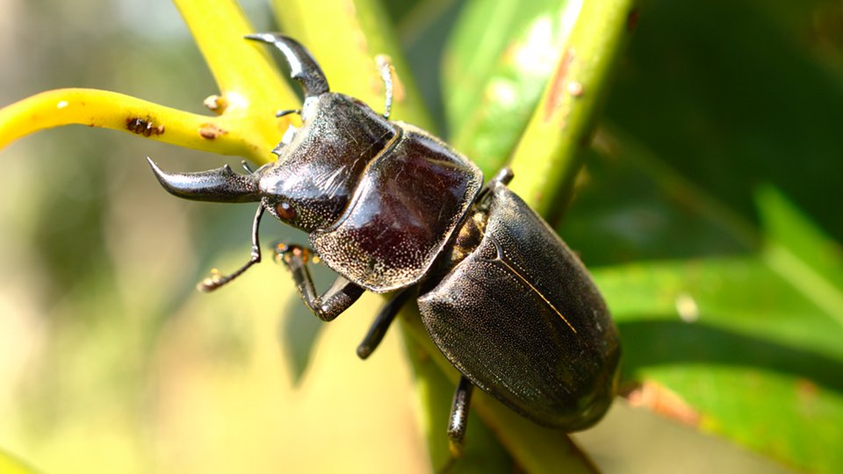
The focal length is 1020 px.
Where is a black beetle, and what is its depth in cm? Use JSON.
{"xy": [427, 251], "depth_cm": 8.5}
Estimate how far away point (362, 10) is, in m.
0.076
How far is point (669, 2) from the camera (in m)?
0.107
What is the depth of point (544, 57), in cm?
8.8
